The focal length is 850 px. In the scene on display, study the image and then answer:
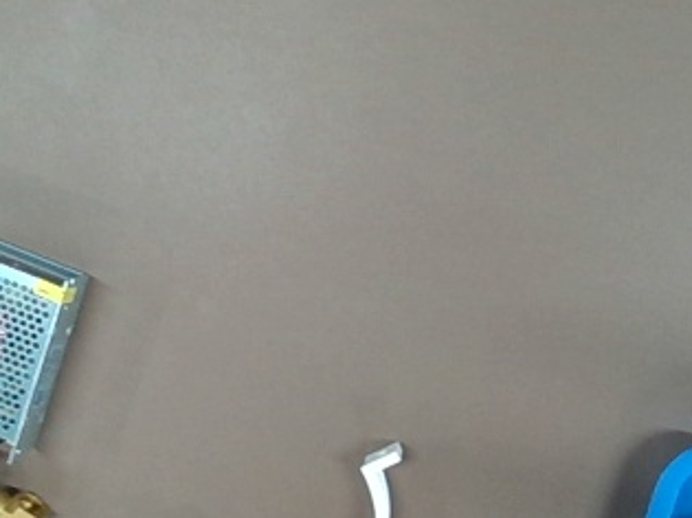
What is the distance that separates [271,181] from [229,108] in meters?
0.052

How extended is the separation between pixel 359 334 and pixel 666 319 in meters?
0.198

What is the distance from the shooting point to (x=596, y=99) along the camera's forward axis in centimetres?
53.9

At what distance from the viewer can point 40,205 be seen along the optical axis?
57.0 centimetres

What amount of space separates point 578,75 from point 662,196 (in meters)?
0.092

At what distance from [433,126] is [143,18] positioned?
196mm

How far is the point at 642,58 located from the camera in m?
0.535

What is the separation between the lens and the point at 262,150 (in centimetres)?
55.7

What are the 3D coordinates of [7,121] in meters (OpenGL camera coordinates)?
(-0.220, 0.088, -0.569)

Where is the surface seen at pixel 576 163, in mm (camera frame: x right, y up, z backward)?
(145, 59, -542)

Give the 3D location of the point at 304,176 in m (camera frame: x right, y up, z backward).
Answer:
(-0.027, 0.052, -0.556)

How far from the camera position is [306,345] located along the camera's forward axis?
1.841ft

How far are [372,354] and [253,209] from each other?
0.122 metres

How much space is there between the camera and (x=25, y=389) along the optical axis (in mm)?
539

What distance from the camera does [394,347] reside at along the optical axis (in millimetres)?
556

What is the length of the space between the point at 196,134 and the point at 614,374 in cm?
31.1

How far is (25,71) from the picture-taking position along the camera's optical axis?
0.566 meters

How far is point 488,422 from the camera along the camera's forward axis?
0.554m
